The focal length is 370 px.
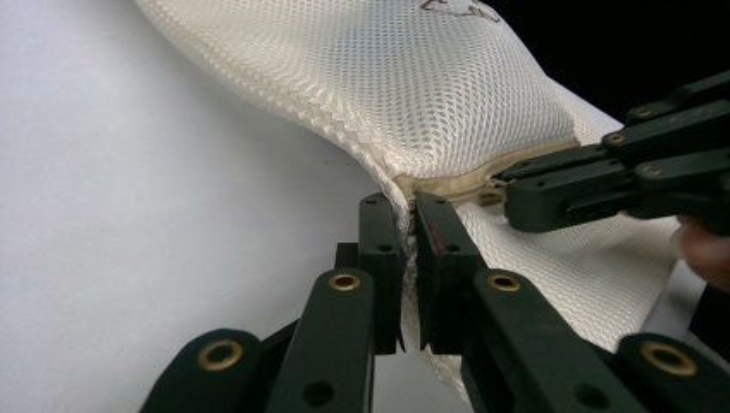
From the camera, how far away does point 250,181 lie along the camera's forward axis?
17.8cm

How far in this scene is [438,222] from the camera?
0.296 feet

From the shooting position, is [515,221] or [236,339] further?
[515,221]

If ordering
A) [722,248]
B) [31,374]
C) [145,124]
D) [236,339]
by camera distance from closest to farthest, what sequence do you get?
[236,339], [31,374], [722,248], [145,124]

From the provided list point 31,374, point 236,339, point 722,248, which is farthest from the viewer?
point 722,248

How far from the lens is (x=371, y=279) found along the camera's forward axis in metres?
0.07

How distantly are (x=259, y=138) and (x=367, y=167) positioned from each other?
0.333 ft

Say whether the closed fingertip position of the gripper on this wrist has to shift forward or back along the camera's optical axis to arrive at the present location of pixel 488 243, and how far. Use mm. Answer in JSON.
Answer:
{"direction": "forward", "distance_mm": 41}

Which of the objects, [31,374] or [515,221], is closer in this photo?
[31,374]

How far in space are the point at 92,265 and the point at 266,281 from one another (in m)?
0.06

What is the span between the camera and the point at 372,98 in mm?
149

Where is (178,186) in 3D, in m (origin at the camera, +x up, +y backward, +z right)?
(0.008, -0.164, -0.082)

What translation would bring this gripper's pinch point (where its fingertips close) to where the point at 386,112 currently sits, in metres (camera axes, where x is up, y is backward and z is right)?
(0.042, -0.030, -0.002)

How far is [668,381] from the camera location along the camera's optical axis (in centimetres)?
5.2

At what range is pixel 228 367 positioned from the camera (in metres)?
0.06

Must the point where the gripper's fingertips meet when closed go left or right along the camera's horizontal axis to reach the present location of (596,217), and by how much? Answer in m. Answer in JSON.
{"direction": "right", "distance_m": 0.076}

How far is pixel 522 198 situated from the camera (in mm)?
138

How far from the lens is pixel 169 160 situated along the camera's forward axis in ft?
0.56

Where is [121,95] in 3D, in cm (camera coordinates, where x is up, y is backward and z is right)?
(5.7, -19.2, -12.6)

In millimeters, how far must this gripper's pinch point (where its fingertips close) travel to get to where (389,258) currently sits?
34

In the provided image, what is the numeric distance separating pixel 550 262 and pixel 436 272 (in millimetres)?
116

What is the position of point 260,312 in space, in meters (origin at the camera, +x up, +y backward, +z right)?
(-0.039, -0.137, -0.038)

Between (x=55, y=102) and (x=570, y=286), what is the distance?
0.834ft

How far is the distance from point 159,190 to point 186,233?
0.03 meters

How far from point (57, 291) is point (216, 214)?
5.9 cm

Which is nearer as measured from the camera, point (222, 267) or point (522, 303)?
point (522, 303)

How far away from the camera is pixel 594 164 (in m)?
0.14
